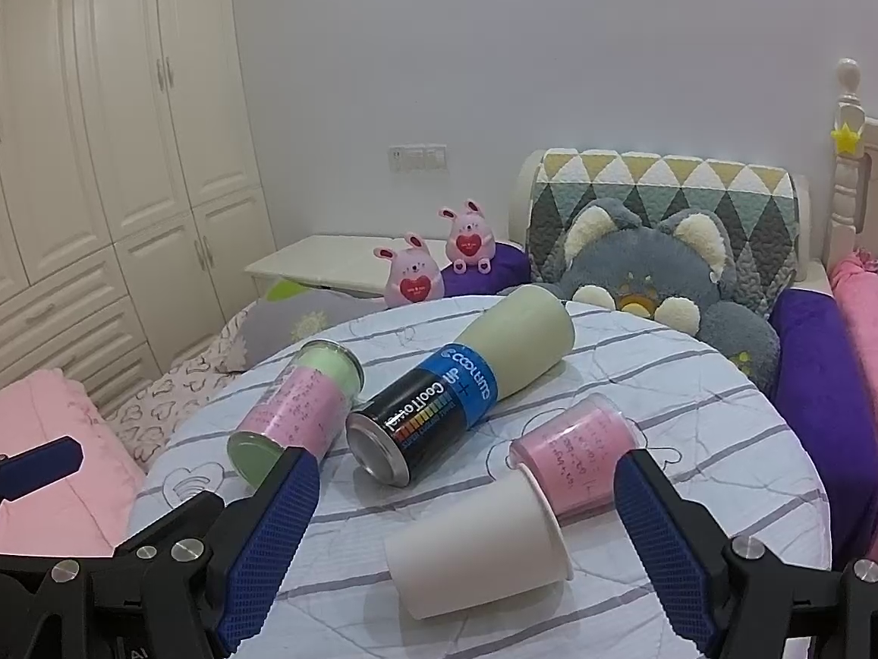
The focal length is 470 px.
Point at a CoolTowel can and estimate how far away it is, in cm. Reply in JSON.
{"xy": [394, 436], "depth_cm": 30.6}
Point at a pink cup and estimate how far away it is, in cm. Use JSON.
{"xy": [576, 449], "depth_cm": 27.1}
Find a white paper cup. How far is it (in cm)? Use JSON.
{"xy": [495, 545], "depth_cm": 21.4}
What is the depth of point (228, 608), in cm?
6.7
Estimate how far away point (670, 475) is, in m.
0.30
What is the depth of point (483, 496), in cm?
23.5
